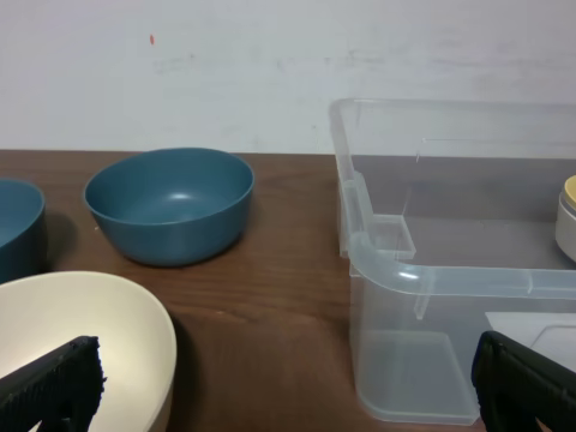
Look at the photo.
Q1. Depth reading at pixel (155, 255) (cm)?
A1. 34.9 cm.

Q2. camera to pixel (390, 197) distance pls
(in cm)
A2. 43.0 cm.

Q3. Please report the distance between the lens and pixel (531, 246). (in cm)
A3. 40.1 cm.

Q4. How far into the scene is pixel (371, 391), counting from the camera (cm)?
A4. 23.6 cm.

Q5. Range to pixel (221, 142) (cm)?
A5. 60.5 cm.

Q6. I'm checking: pixel (569, 67) further than 81 cm from the camera? (yes/no)
A6. No.

Q7. Tell me the distance between the camera and pixel (529, 286). (in cm)
A7. 16.6 cm.

